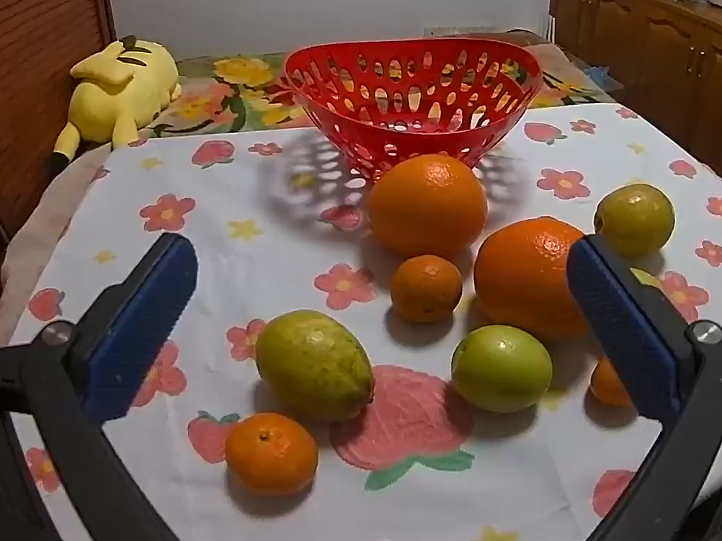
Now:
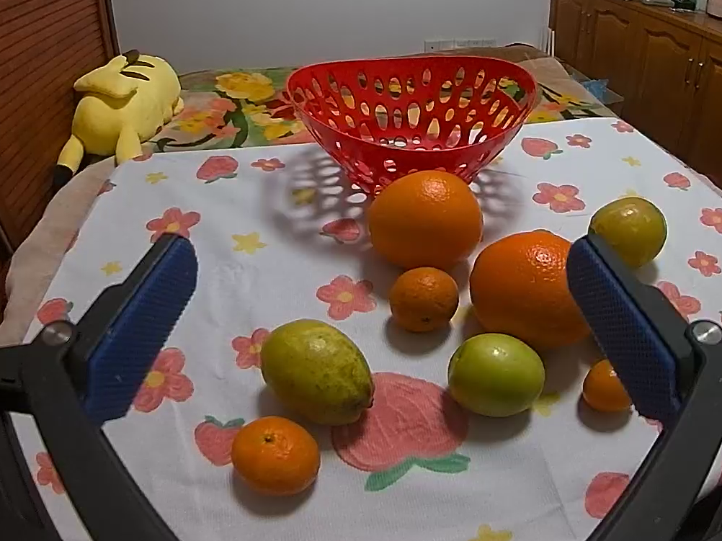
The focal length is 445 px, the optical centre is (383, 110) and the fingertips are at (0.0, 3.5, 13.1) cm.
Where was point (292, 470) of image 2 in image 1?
[289, 469]
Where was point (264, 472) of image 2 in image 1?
[260, 471]
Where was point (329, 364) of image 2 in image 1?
[327, 358]
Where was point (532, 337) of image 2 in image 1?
[539, 328]
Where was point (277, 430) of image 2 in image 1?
[273, 427]
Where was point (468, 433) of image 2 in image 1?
[472, 429]
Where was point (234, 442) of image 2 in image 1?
[228, 439]
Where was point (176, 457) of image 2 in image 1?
[169, 454]
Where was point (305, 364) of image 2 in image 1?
[302, 358]
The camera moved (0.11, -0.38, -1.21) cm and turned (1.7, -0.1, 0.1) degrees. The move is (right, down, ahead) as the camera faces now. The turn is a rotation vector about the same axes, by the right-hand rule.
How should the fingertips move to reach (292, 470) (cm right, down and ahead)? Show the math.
Same point in image 1: (289, 469)
Lens distortion: too large to triangulate
Estimated depth ≈ 15.5 cm
Right of the camera ≈ -4.3 cm
Down from the camera ≈ 17.1 cm
Offset = (right, down, depth) - fingertips = (-4.3, 17.1, 15.5) - (0.0, 3.5, 13.1) = (-4.3, 13.6, 2.4) cm
Would the fingertips close on that exact spot? no
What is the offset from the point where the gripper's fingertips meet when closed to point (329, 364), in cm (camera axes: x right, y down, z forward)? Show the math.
Same point in image 1: (327, 358)
Lens distortion: too large to triangulate
Estimated depth ≈ 19.8 cm
Right of the camera ≈ -2.7 cm
Down from the camera ≈ 12.9 cm
Offset = (right, down, depth) - fingertips = (-2.7, 12.9, 19.8) - (0.0, 3.5, 13.1) = (-2.7, 9.4, 6.7) cm
Would the fingertips close on that exact spot? no
